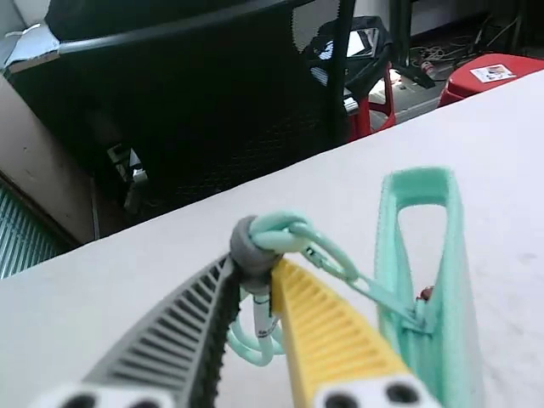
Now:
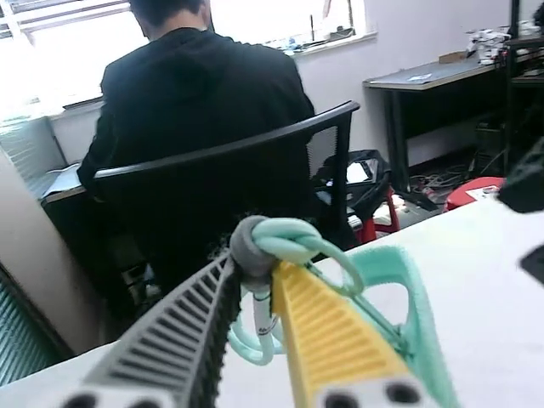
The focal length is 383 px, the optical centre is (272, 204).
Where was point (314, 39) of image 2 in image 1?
out of view
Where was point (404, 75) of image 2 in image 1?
out of view
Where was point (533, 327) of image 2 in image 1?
[533, 237]
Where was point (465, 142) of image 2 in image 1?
[474, 8]
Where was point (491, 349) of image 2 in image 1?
[488, 257]
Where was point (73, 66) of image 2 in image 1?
out of view
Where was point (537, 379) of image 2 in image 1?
[531, 290]
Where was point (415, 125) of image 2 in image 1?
out of view
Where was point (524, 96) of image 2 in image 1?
out of view
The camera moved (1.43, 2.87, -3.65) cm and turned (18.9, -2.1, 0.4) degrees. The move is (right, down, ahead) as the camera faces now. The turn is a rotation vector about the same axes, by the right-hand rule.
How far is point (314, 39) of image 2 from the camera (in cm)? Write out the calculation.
Match in image 1: out of view, so can't triangulate
Estimated depth ≈ 223.5 cm
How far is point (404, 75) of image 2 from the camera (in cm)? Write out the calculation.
Match in image 1: out of view, so can't triangulate
Estimated depth ≈ 221.2 cm
